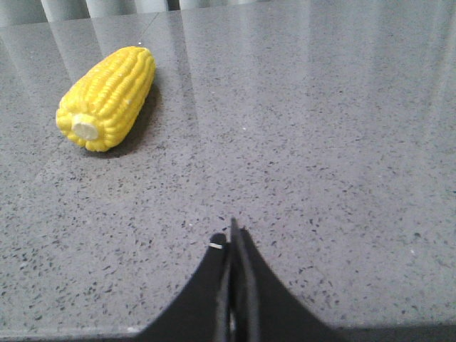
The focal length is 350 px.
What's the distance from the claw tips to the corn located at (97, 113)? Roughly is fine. I estimate 17 cm.
